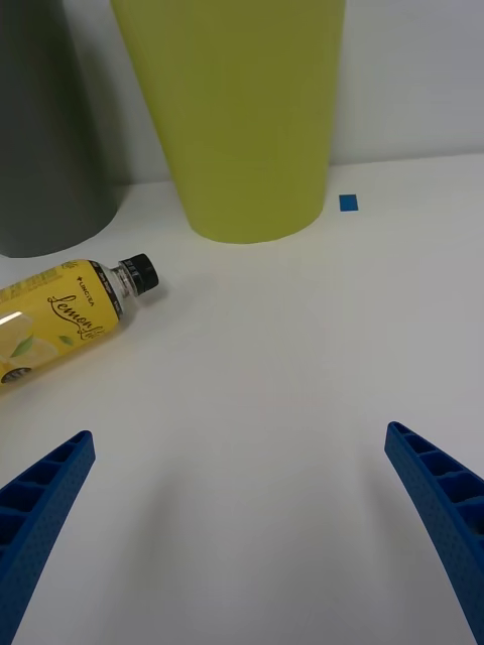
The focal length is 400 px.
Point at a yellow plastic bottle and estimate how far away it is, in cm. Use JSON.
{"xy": [63, 315], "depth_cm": 28.3}
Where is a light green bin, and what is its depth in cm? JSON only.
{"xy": [239, 112], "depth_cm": 31.3}
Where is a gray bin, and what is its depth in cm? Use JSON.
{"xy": [47, 131], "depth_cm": 38.0}
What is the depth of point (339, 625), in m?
0.17
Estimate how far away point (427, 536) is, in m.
0.19
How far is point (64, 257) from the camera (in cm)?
43.5
